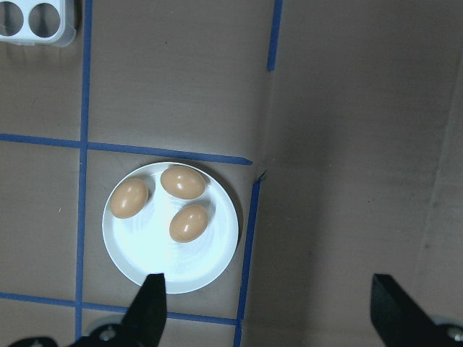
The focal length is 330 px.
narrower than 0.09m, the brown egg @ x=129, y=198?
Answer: yes
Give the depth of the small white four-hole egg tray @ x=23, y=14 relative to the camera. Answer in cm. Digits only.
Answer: 39.7
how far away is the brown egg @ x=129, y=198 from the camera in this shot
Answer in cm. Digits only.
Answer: 42.3
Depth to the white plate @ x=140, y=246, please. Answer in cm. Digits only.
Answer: 46.6
